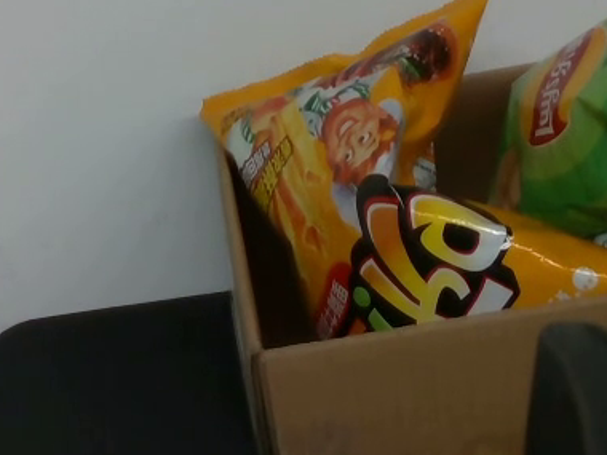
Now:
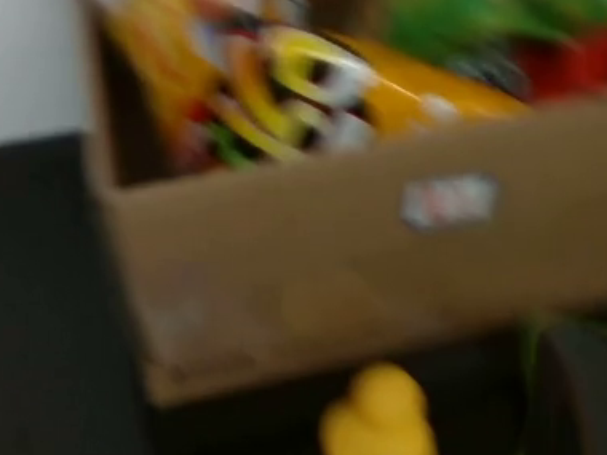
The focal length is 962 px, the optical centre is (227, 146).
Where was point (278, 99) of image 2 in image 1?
[419, 264]
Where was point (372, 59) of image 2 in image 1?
[510, 227]
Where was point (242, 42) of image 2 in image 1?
[381, 208]
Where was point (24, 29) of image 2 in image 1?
[170, 195]
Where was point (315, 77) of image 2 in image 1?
[454, 243]
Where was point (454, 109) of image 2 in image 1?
[595, 276]
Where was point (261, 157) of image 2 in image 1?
[400, 320]
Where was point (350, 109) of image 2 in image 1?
[490, 274]
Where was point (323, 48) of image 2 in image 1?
[461, 215]
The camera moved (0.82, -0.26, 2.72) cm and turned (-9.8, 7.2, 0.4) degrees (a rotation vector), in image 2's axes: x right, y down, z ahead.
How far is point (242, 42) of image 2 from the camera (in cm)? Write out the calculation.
Match in image 1: (381, 208)
Lens distortion: small
With the camera's turn undone = (381, 208) rotated by (9.8, -7.2, -0.4) degrees = (259, 42)
Disparity in x = 259 − 242 = 17 px
Pixels from centre = 259 − 227 = 32 px
Depth = (focal length × move right − pixels from centre × move ahead) ÷ disparity = (962 × 0.82 − 32 × 2.72) ÷ 17 = (788.84 − 87.04) ÷ 17 = 701.8 ÷ 17 = 41.3 cm
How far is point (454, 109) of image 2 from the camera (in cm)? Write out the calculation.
Match in image 1: (595, 276)
Lens distortion: small
With the camera's turn undone = (595, 276) rotated by (9.8, -7.2, -0.4) degrees = (460, 107)
Disparity in x = 460 − 454 = 6 px, too small to triangulate
Depth by eye ≈ 42.9 cm
